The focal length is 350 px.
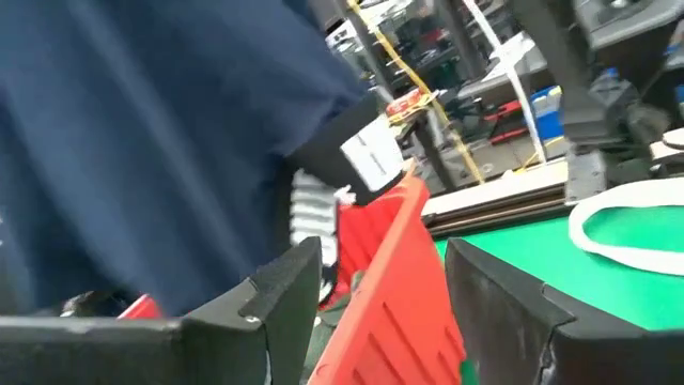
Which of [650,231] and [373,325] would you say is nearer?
[373,325]

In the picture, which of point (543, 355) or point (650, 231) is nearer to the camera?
point (543, 355)

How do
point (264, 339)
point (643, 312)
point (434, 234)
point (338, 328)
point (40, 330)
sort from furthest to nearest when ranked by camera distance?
point (434, 234)
point (643, 312)
point (338, 328)
point (264, 339)
point (40, 330)

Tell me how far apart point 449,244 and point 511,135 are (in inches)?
120.88

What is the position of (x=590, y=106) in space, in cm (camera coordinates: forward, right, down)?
(41.5, 29.8, -10.9)

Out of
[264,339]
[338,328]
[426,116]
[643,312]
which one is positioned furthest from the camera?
[426,116]

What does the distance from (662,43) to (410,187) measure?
0.58 meters

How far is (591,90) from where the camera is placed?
1.350ft

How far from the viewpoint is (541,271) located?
0.45m

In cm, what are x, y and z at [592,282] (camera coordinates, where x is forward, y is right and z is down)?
(39.5, 28.6, 10.0)

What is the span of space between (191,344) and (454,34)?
3.397 ft

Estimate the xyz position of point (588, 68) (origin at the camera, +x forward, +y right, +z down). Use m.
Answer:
(0.402, 0.286, -0.149)

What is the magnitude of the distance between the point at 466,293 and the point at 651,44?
76.0 centimetres

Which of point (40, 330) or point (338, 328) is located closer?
point (40, 330)

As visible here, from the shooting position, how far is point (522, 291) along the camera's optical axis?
0.07m

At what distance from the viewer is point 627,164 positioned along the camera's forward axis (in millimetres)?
450

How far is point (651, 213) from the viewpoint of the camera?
0.43 metres

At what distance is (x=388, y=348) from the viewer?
274 millimetres

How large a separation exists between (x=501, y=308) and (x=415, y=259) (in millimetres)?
270

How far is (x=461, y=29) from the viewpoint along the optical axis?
90.3 centimetres

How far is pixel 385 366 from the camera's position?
0.27 metres

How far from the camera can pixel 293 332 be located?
7.2 cm
